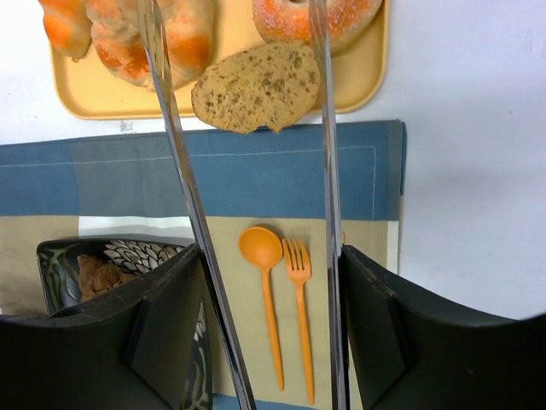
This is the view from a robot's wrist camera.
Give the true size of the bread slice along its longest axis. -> approx. 104 mm
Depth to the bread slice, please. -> approx. 250 mm
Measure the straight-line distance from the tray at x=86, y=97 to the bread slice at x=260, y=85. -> approx. 192 mm
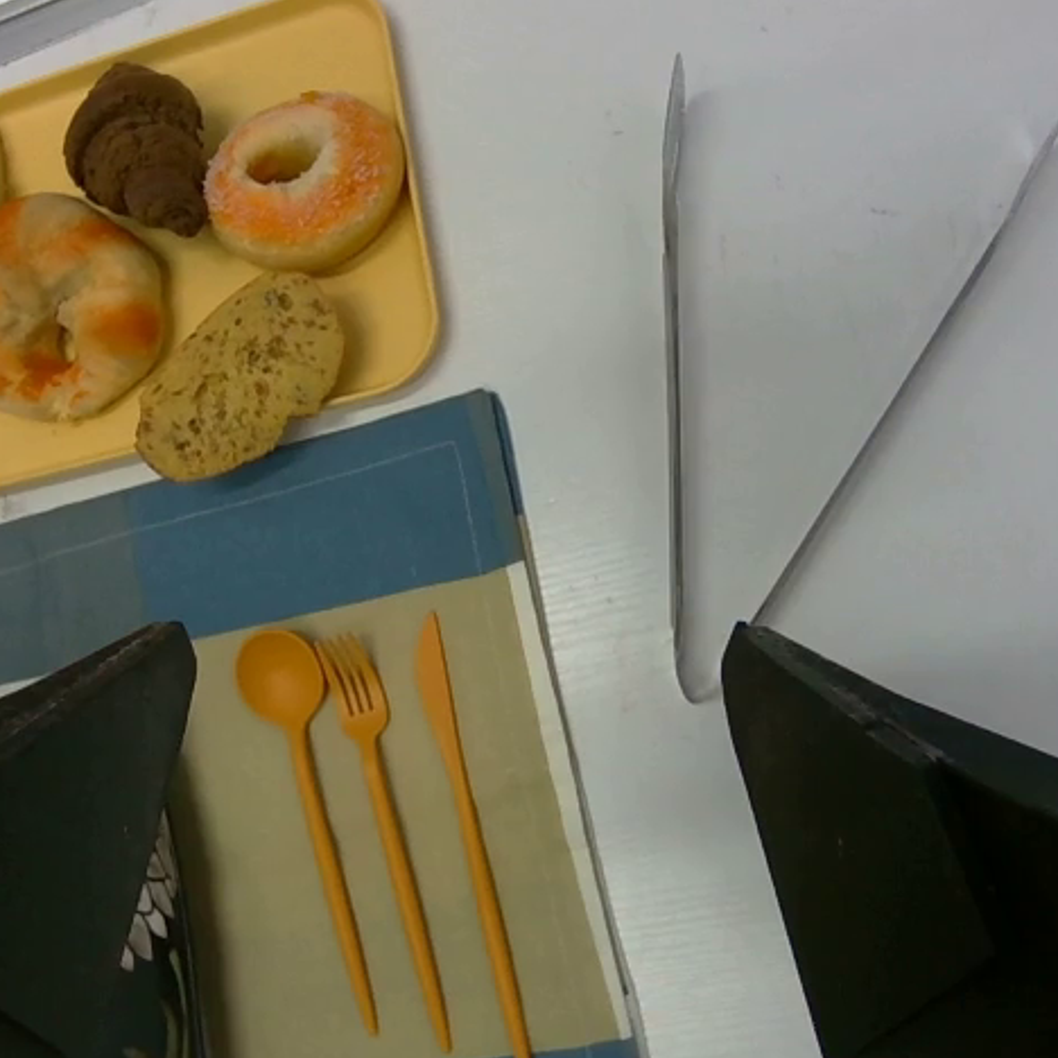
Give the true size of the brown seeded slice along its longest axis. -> approx. 107 mm
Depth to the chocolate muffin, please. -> approx. 409 mm
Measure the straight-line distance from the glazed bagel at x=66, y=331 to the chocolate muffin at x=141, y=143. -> approx. 104 mm
